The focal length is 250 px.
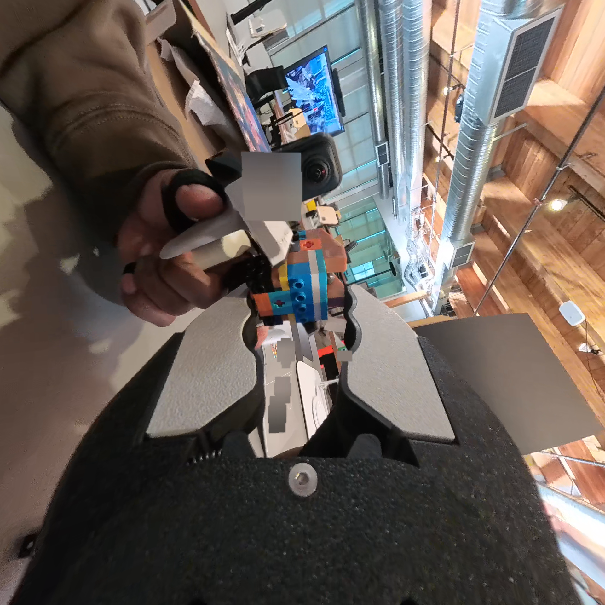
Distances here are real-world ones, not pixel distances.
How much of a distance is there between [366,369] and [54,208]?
235 millimetres

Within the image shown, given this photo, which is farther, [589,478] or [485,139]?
[589,478]

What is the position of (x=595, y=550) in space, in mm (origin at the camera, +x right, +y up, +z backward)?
(3829, -3247, -3322)

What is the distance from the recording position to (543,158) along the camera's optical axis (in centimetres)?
296.1

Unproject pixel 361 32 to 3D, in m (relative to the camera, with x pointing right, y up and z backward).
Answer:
(1.138, 5.193, -4.890)

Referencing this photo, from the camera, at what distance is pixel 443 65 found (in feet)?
13.055

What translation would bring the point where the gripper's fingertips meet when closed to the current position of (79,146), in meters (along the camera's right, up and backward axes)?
(-0.156, 0.101, -0.034)

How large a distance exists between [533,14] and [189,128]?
2.941 metres

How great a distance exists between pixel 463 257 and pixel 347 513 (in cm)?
520.1

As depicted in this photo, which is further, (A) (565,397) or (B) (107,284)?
(A) (565,397)

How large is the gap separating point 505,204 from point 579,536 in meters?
4.777

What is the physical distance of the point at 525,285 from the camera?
413.9 cm

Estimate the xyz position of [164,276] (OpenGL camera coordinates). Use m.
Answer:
(-0.088, 0.017, -0.162)

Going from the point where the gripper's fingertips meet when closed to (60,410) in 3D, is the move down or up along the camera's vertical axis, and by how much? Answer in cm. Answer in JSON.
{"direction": "down", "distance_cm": 7.0}

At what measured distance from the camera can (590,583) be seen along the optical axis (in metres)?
3.957

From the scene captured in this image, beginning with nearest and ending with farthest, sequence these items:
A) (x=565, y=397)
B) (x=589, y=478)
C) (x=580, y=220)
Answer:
(x=565, y=397) → (x=580, y=220) → (x=589, y=478)

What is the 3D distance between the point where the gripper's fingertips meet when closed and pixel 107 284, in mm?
160

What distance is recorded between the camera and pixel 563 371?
1.944ft

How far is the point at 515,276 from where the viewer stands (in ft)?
14.013

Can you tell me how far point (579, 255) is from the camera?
9.751ft

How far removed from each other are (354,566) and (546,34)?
10.661 ft

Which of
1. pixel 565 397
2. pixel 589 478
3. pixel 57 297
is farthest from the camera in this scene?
pixel 589 478

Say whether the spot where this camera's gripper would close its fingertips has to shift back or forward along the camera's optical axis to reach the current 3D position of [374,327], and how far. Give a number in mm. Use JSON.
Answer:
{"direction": "back", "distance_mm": 47}

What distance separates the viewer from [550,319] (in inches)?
150.62

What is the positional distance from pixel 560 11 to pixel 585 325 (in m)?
2.781

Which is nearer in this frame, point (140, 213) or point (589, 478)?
point (140, 213)

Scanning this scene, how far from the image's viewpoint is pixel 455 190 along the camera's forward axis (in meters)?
3.435
